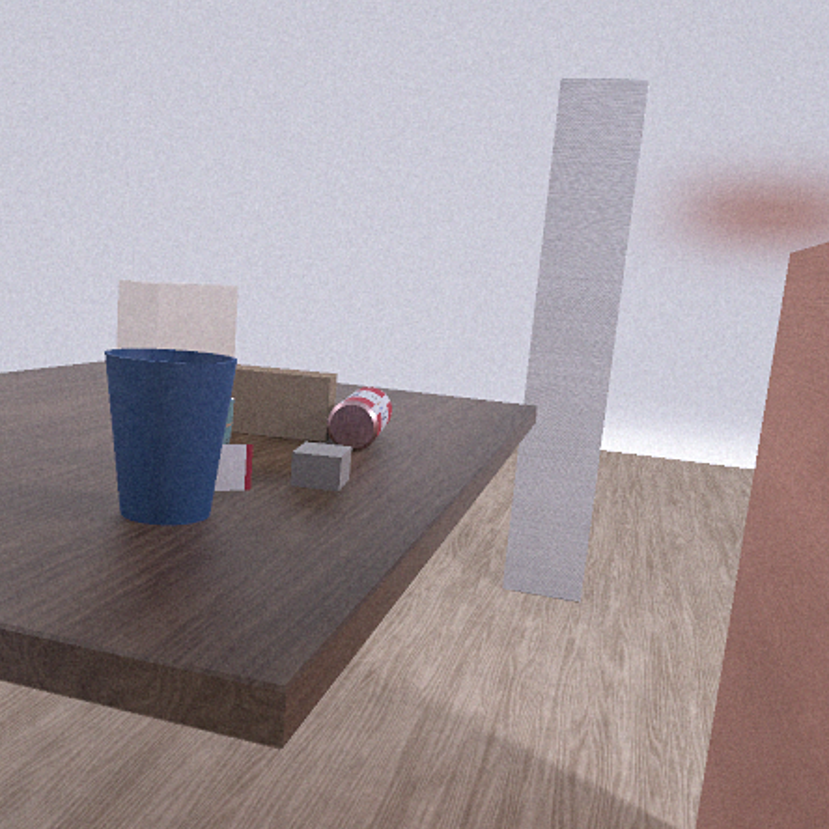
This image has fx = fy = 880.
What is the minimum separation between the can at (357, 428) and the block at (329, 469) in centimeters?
11.9

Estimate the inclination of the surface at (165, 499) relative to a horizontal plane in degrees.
83

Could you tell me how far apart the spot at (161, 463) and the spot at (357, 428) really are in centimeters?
33.7

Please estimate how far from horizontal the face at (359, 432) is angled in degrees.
89

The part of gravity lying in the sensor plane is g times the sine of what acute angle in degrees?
82

